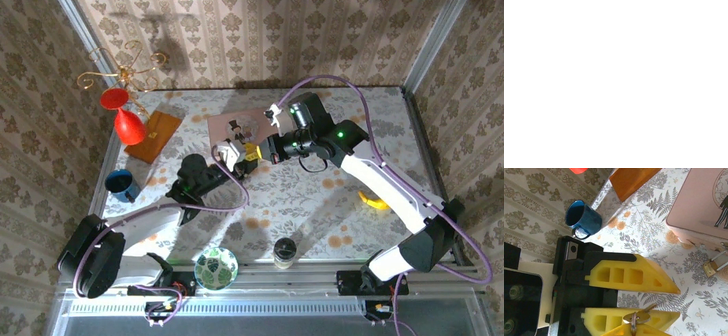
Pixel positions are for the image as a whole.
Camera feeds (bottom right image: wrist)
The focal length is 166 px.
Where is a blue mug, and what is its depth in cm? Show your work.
Position in the image: (584, 218)
Opposite edges: (571, 204), (594, 234)
Apparent size = sqrt((594 - 571)^2 + (234 - 204)^2) = 38 px
Actual size ≈ 11.5 cm
Depth = focal length * actual size / apparent size = 166 * 11.5 / 38 = 50.2 cm
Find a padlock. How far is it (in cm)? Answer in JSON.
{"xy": [710, 269], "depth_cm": 32.0}
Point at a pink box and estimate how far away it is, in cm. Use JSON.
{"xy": [706, 206], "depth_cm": 28.9}
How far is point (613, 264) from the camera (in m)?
0.121
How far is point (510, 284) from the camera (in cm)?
9.8
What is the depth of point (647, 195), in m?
0.478
